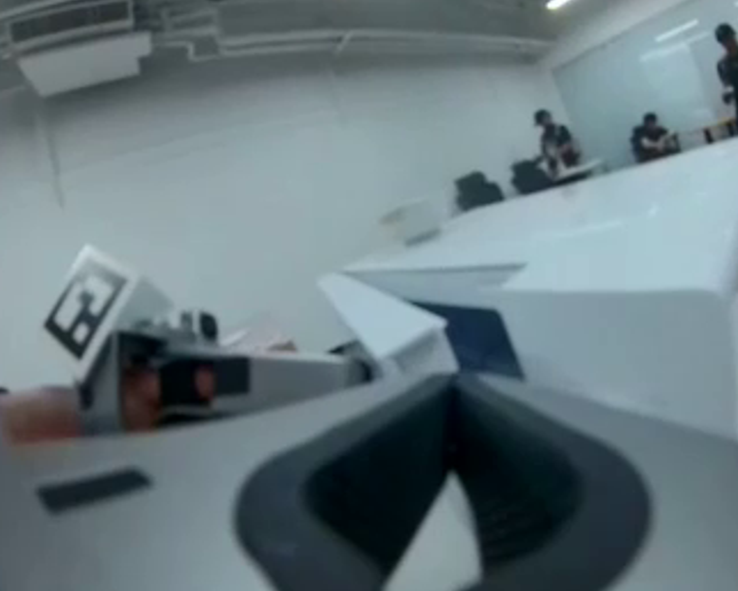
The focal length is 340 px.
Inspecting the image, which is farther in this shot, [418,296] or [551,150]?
[551,150]

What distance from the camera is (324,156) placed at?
321.5cm

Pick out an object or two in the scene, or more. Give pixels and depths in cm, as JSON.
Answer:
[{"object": "microwave", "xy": [629, 276], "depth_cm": 10.1}]

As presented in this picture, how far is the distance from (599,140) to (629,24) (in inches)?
73.77

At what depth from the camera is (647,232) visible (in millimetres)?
125

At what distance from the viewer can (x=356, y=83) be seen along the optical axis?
3.307 metres

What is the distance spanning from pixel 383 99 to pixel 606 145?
11.826 ft

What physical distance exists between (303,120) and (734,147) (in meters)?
3.485

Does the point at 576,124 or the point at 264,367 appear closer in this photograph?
the point at 264,367

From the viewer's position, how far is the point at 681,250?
9.4cm

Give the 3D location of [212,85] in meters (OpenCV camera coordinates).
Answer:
(-1.549, -1.827, 2.781)

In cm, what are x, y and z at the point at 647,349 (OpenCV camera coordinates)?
(9.2, 2.4, 9.6)

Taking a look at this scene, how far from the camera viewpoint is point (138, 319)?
19.1cm

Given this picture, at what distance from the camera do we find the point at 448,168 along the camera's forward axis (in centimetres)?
375.5

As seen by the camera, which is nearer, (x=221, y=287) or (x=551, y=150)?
(x=221, y=287)

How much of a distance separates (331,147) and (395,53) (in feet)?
5.145

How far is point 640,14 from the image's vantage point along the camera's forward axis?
8.844ft

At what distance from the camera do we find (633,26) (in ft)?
9.392
